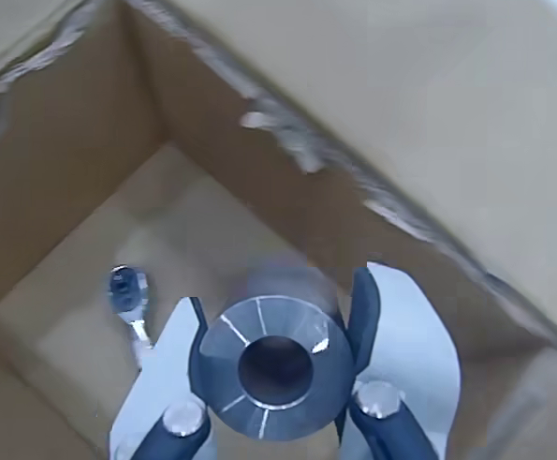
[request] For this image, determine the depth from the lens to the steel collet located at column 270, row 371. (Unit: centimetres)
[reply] 10.4 cm
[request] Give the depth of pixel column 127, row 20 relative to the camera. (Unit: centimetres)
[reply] 27.4 cm
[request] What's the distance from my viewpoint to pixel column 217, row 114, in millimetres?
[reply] 284 mm
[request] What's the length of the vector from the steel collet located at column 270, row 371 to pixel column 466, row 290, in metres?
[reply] 0.149 m
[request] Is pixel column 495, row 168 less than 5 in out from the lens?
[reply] no
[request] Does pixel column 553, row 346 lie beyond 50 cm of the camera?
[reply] no
